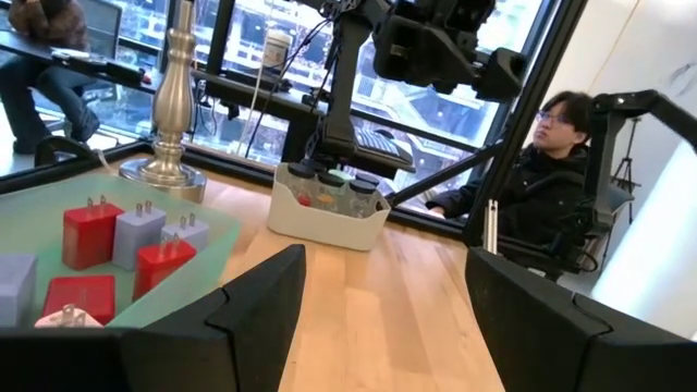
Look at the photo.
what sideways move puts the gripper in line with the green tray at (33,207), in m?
Left 0.326m
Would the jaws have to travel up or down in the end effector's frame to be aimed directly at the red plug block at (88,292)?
Down
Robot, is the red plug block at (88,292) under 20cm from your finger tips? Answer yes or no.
No
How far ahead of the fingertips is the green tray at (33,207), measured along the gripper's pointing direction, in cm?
22.5cm
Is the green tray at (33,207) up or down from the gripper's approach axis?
Down
